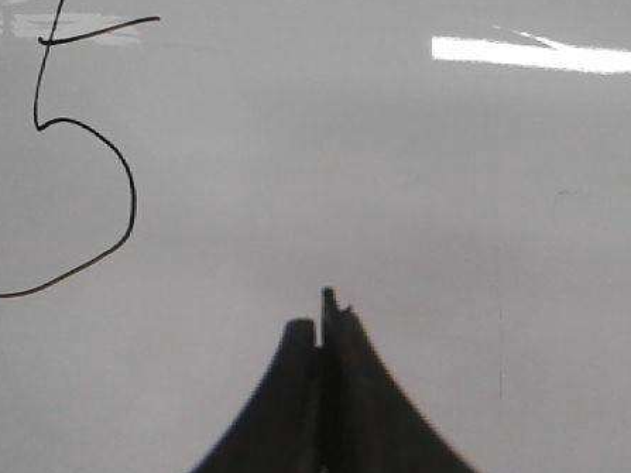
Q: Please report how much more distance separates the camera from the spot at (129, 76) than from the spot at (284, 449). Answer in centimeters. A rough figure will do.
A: 28 cm.
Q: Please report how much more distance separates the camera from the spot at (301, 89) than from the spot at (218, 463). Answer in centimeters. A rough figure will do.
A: 27 cm.
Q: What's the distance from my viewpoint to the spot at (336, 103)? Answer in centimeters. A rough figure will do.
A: 34 cm.
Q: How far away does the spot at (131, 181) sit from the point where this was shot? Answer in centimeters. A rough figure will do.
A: 37 cm.
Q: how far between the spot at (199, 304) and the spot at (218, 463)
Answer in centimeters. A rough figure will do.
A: 31 cm.
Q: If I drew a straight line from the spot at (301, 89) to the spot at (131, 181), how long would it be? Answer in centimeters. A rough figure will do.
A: 11 cm.
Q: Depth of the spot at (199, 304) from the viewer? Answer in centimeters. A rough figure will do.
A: 38 cm.
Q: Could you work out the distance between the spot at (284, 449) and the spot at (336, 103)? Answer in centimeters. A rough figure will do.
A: 28 cm.
